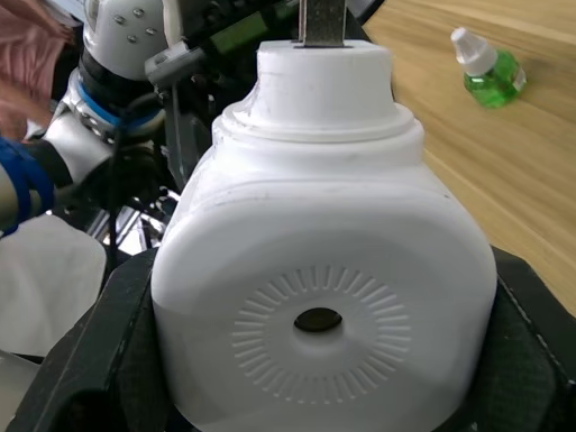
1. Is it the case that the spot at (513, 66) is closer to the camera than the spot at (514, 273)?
no
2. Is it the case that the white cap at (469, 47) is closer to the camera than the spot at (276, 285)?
no
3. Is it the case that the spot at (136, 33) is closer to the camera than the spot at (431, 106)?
yes
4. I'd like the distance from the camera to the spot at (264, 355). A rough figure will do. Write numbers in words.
eight centimetres
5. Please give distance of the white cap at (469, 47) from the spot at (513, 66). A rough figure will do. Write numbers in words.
six centimetres
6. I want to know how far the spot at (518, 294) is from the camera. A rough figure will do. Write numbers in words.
seven centimetres
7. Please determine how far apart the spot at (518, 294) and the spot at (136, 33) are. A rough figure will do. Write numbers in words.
twenty-three centimetres
